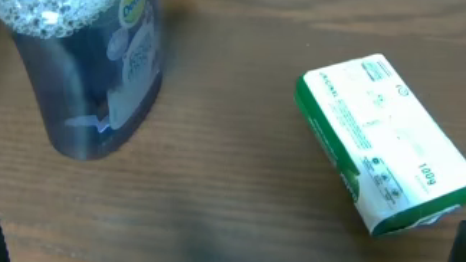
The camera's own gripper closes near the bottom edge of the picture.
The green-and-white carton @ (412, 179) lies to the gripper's right.
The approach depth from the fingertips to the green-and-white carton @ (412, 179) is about 10.6 centimetres.
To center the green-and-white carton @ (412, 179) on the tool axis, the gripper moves 8.8 centimetres right and 5.7 centimetres down.
